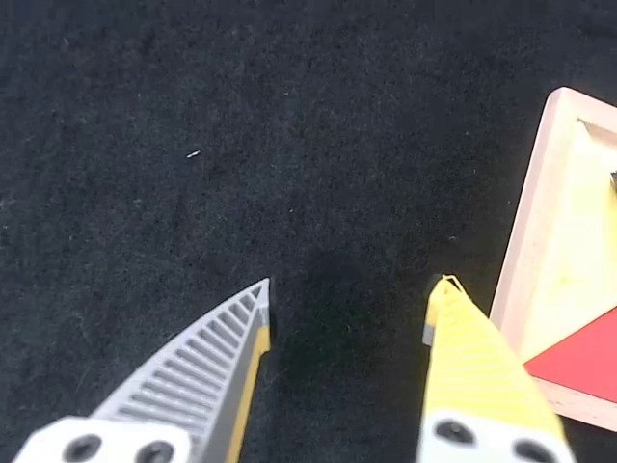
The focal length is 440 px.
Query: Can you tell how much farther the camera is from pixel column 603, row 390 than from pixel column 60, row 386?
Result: 2.4 centimeters.
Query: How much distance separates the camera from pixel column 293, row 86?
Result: 16.1 centimeters.
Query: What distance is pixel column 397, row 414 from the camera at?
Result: 15.7 centimeters.
